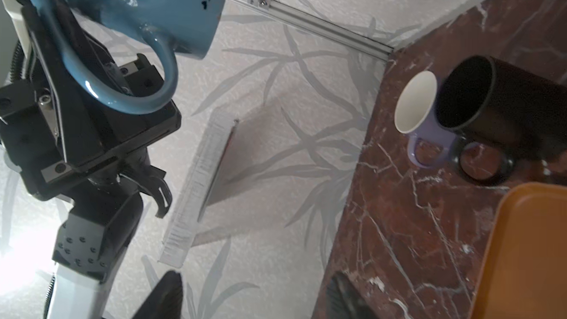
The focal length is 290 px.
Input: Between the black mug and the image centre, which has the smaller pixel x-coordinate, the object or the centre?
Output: the centre
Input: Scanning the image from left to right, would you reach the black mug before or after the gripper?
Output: after
